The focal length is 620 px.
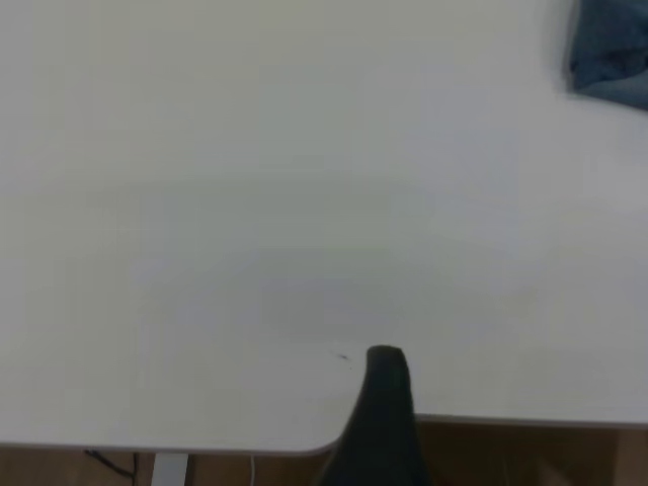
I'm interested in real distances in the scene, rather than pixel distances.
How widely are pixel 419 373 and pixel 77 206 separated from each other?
277 millimetres

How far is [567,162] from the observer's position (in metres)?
0.49

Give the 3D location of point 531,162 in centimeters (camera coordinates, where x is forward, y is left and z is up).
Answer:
(48.8, -15.6, 6.9)

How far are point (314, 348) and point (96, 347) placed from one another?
0.14 m

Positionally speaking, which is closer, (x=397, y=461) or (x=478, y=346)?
(x=397, y=461)

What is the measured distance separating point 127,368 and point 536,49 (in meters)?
0.43

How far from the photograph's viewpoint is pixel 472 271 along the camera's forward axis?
0.44 meters

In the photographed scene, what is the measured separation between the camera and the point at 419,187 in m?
0.48

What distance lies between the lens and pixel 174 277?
0.43 m

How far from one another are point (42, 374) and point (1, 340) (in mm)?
39

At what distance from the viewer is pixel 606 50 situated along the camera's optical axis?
51.4 centimetres

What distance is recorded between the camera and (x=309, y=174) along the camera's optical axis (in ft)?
1.59

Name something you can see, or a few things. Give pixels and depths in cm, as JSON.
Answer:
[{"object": "pants", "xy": [613, 51], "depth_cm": 51.4}]

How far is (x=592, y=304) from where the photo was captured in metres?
0.43

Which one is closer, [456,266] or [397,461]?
[397,461]

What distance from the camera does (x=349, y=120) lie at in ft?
1.68

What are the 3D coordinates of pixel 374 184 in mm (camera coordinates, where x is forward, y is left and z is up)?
(480, -34, 51)

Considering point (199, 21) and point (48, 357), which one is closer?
point (48, 357)
